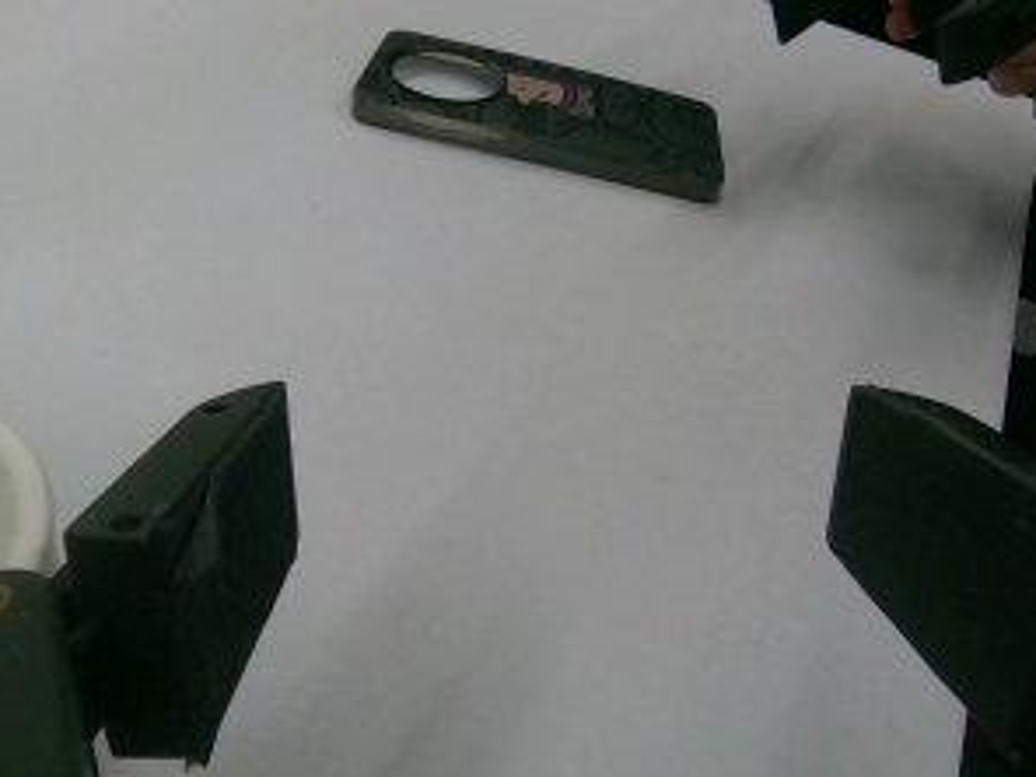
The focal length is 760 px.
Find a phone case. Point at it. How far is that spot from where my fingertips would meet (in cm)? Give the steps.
Where the fingertips would meet: at (555, 463), depth: about 11.2 cm
Phone case: at (575, 120), depth: about 33.5 cm
Ahead = object depth - fingertip depth = 33.5 - 11.2 = 22.3 cm
Right of the fingertips: about 3.1 cm
Down from the fingertips: about -13.8 cm
Straight-line distance = sqrt(ahead^2 + right^2 + down^2) = sqrt(22.3^2 + 3.1^2 + (-13.8)^2) = 26.4 cm
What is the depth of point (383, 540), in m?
0.19
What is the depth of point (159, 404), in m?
0.21
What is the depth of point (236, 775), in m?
0.15
